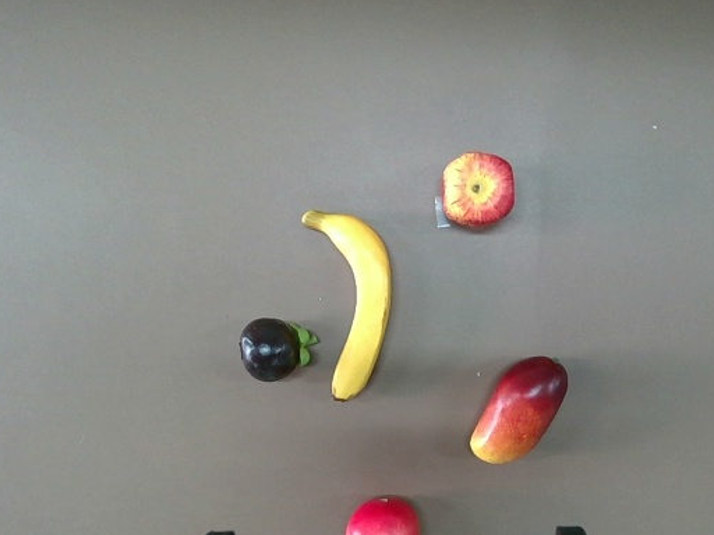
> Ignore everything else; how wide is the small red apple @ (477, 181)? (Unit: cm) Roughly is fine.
6cm.
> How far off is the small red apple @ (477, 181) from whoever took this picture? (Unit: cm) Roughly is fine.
48cm.
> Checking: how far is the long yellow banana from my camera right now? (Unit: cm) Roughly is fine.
52cm.
